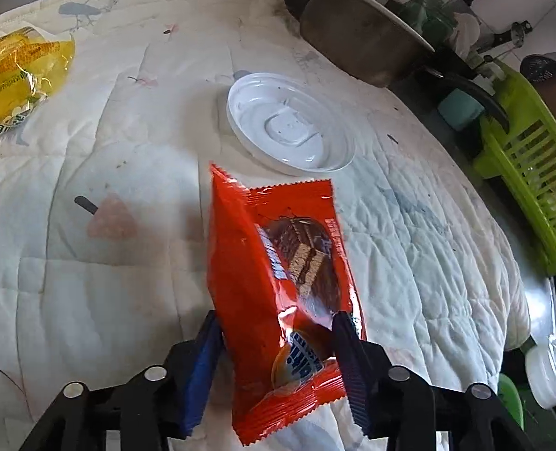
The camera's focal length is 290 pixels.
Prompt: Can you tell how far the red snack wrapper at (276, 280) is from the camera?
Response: That's 9.9 cm.

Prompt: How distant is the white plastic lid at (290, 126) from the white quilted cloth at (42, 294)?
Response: I'd say 19.3 cm.

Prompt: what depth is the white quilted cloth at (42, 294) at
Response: The depth is 9.1 cm.

